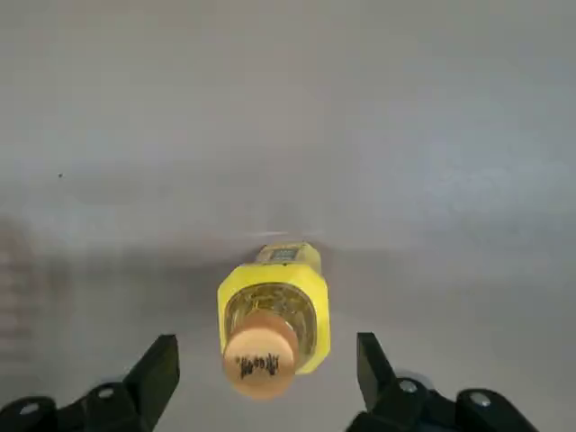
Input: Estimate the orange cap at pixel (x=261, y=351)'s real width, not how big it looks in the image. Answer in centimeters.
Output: Close to 2.7 centimeters.
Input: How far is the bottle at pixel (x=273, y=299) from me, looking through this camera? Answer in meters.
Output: Its depth is about 0.163 meters.
